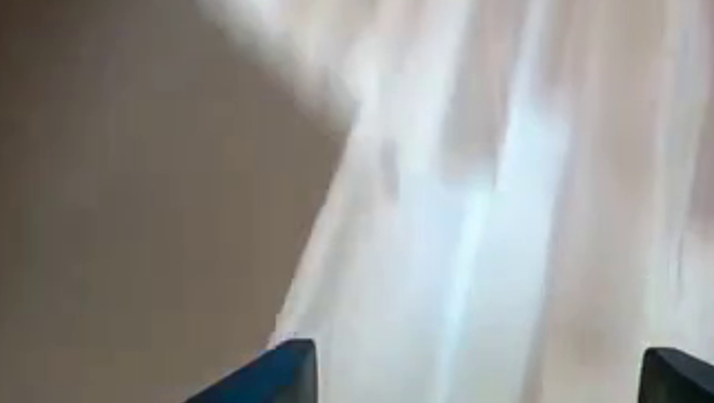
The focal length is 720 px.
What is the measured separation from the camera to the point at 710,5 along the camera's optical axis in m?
0.441

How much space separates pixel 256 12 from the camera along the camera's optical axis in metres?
0.546

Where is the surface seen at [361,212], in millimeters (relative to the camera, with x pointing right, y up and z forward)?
(3, -7, 417)

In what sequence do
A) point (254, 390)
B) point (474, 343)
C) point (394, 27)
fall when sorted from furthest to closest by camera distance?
point (394, 27), point (474, 343), point (254, 390)

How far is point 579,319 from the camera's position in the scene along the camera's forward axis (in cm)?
34.6

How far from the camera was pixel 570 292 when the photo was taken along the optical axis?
1.166 feet

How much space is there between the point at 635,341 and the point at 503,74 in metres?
0.194

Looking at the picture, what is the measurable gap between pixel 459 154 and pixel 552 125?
0.187 ft

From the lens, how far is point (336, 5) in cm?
53.0

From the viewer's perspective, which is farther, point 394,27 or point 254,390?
point 394,27

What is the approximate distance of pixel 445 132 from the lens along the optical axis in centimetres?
43.8

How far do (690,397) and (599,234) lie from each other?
301 millimetres

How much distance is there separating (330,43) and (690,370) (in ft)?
1.454

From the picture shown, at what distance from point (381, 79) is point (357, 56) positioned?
0.029 metres

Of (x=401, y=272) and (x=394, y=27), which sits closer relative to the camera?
(x=401, y=272)

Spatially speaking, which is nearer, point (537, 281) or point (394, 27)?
point (537, 281)

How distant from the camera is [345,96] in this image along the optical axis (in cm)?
47.6

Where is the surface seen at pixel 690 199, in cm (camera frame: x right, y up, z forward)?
(17.6, 0.1, 36.8)

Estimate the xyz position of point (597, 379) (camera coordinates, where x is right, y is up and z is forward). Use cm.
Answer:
(11.4, -8.4, 32.7)

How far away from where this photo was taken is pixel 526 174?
404mm

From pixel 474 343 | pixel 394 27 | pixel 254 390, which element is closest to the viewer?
pixel 254 390

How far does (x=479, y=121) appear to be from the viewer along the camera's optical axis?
0.436m
